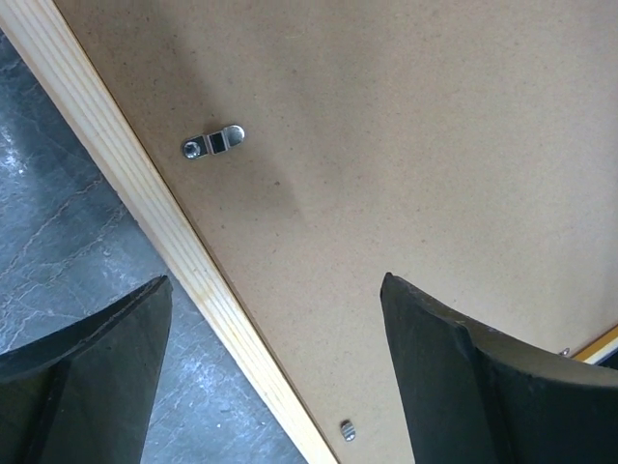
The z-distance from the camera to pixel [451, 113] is 0.19 meters.
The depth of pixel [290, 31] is 0.14 meters.
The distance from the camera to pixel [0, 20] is 0.10 meters.
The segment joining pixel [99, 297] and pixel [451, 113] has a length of 0.17 meters.
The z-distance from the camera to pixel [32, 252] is 0.15 meters.
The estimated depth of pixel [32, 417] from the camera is 0.06 meters.
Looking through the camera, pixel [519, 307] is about 0.29 meters away.
